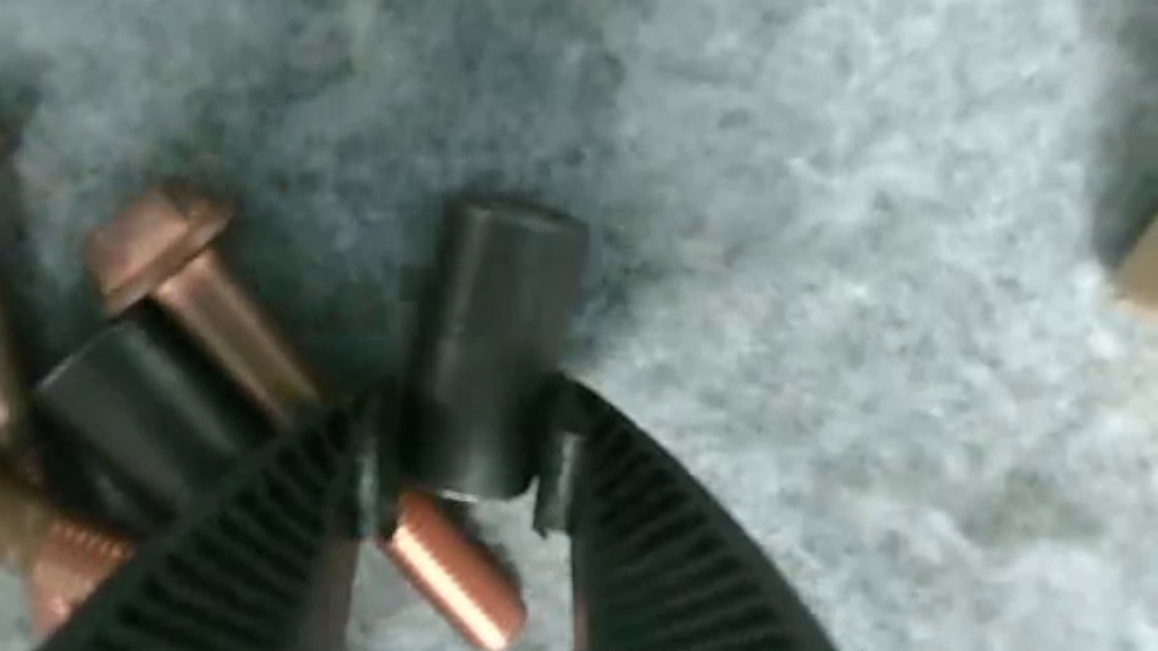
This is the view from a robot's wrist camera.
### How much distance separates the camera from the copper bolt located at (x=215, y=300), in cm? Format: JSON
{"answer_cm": 11.4}

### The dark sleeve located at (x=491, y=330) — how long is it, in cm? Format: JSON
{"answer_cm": 3.5}

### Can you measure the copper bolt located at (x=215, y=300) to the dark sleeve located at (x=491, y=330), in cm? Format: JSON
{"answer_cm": 3.3}

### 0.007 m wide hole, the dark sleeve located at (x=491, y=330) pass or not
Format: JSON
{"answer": false}

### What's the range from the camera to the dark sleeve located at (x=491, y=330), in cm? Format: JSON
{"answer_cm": 11.0}

